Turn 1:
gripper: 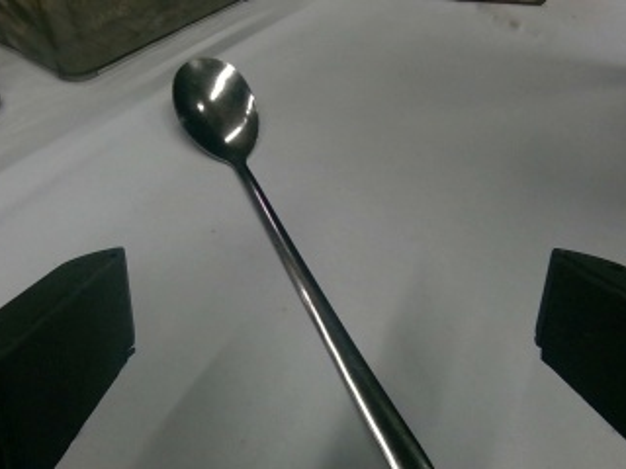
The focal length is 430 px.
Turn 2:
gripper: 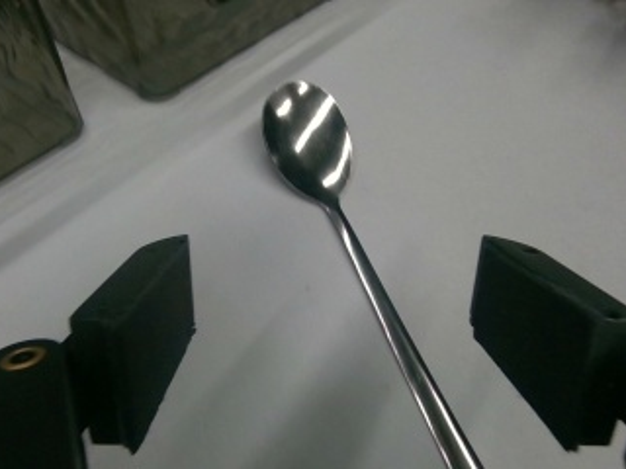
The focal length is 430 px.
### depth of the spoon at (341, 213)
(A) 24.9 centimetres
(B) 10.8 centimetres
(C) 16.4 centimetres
C

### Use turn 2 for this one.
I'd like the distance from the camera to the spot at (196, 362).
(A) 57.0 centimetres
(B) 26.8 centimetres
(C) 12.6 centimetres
C

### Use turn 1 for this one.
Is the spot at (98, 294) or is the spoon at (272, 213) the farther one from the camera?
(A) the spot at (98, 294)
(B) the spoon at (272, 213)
B

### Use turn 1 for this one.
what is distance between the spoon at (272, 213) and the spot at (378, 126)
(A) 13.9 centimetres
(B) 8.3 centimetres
B

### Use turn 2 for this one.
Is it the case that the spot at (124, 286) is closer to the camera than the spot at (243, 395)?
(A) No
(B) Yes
B

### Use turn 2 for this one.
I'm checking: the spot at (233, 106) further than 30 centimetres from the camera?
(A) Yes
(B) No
B

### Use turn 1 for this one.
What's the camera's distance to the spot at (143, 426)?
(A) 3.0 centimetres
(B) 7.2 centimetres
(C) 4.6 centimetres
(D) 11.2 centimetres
D

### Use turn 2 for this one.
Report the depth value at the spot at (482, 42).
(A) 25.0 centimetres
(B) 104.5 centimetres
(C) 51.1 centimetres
A

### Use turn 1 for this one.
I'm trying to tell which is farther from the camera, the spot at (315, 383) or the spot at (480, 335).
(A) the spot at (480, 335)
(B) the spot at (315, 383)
A

